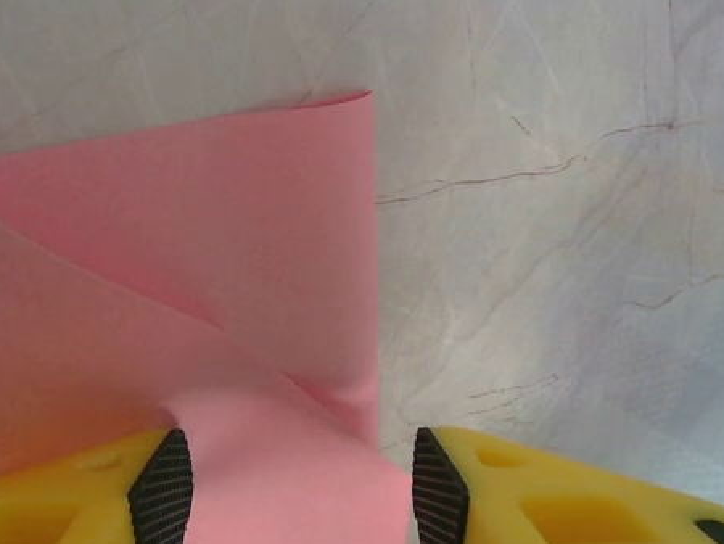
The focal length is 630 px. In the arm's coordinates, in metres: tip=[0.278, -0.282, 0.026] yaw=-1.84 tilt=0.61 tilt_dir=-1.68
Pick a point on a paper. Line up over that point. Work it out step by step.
Paper: pixel (158, 267)
Spot straight below the gripper: (265, 427)
Offset right in the picture ≈ -0.015 m
Offset up in the picture ≈ 0.031 m
Picture right, in the arm's axes = (cos(yaw), sin(yaw)) = (cos(-1.84), sin(-1.84)) = (-0.266, -0.964)
Picture up, in the arm's axes = (-sin(yaw), cos(yaw)) = (0.964, -0.266)
Move = offset right · picture right + offset up · picture up = -0.015 · (-0.266, -0.964) + 0.031 · (0.964, -0.266) = (0.034, 0.006) m
Target = tip + move = (0.278, -0.282) + (0.034, 0.006) = (0.312, -0.276) m
Distance to move = √(0.034² + 0.006²) = 0.035 m
Lined up to begin with (within 0.02 m)? 0.035 ≥ 0.02, so no
